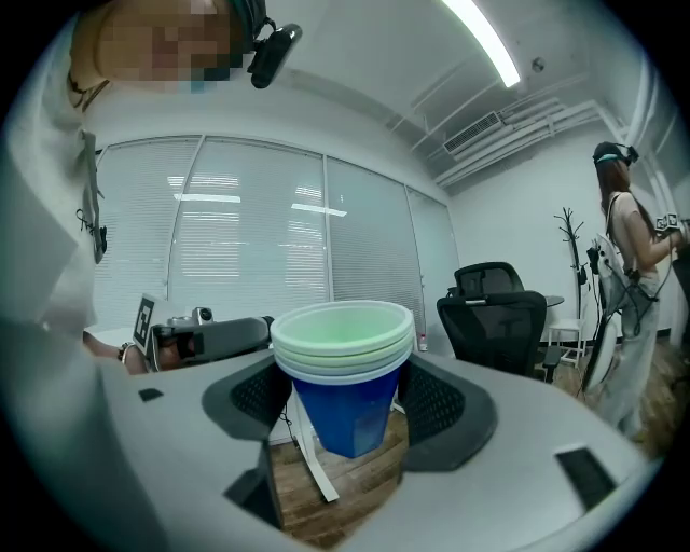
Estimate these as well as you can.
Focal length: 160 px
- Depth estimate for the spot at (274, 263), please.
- ~1.041 m
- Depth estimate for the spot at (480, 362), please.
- ~0.596 m
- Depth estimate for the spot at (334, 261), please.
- ~1.241 m
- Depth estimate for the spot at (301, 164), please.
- ~1.255 m
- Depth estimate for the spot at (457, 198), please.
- ~2.321 m
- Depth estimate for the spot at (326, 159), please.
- ~1.364 m
